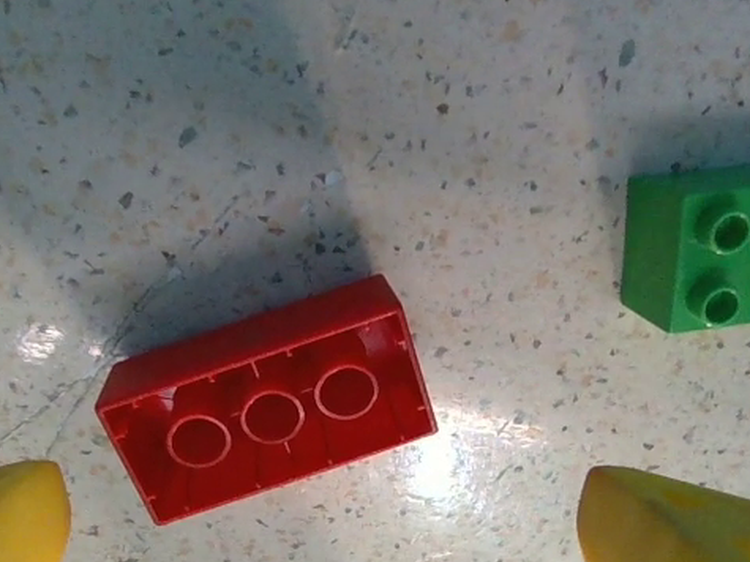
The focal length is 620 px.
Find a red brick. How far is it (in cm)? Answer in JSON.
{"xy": [264, 419], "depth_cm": 12.8}
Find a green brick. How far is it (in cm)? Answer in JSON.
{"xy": [723, 262], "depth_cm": 12.7}
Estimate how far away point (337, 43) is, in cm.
12.4
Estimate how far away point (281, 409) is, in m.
0.128
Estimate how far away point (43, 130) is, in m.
0.124
